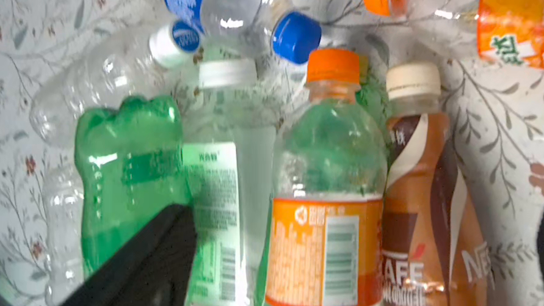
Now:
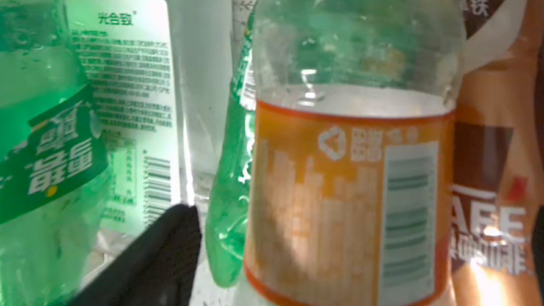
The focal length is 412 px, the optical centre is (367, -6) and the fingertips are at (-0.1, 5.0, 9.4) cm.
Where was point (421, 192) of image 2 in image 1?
[348, 243]
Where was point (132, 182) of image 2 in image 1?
[213, 266]
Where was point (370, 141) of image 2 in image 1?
[318, 214]
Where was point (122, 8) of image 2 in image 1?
[211, 150]
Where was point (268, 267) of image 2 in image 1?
[272, 287]
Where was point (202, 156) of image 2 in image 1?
[253, 250]
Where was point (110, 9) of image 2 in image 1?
[205, 151]
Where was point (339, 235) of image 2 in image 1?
[303, 265]
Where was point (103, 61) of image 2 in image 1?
[200, 185]
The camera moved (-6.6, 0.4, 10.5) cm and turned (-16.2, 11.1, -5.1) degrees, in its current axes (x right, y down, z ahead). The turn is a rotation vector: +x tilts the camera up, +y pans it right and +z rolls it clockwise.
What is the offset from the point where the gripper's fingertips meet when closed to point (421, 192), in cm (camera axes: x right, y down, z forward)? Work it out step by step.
Match in image 1: (348, 243)
Lens distortion: small
Corrected for the turn = (348, 243) rotated by (16.2, -11.1, 5.1) degrees = (257, 103)
Disparity in x = 257 - 421 = -164 px
Pixels from centre = 257 - 367 = -110 px
Depth = (focal length * move right - pixels from centre * move ahead) / disparity = (412 * (-6.6) - (-110) * 10.5) / (-164) = (-2719.2 - (-1155)) / (-164) = -1564.2 / (-164) = 9.5 cm
Right of the camera ~ 1.3 cm
Down from the camera ~ 4.3 cm
Offset = (right, down, depth) - fingertips = (1.3, 4.3, 9.5) - (-0.1, 5.0, 9.4) = (1.4, -0.7, 0.1) cm
Between the fingers? yes
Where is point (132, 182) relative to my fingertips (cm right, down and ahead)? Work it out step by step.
Match in image 1: (213, 266)
Lens distortion: small, but non-square pixels can throw off triangulation
Estimated depth ~ 16.7 cm
Right of the camera ~ -9.5 cm
Down from the camera ~ 7.2 cm
Offset = (right, down, depth) - fingertips = (-9.5, 7.2, 16.7) - (-0.1, 5.0, 9.4) = (-9.4, 2.2, 7.3) cm
Between the fingers? no
